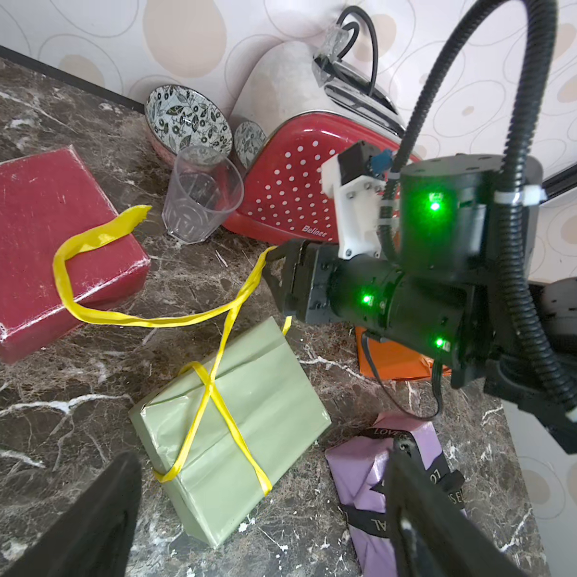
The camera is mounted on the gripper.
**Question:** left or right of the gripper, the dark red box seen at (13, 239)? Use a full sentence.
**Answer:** Horizontally, the dark red box seen at (13, 239) is offset from the gripper to the left.

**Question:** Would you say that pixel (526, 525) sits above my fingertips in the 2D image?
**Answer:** No.

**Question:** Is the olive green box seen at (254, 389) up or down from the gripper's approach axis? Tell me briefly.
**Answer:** Shift down.

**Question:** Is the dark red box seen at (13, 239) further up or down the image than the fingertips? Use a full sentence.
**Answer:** The dark red box seen at (13, 239) is further up in the image.

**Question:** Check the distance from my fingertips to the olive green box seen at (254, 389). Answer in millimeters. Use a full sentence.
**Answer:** The separation between the fingertips and the olive green box seen at (254, 389) measures 240 millimeters.

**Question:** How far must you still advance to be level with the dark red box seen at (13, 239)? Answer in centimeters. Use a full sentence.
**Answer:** To be level with the dark red box seen at (13, 239), the gripper must still advance 18 centimeters.

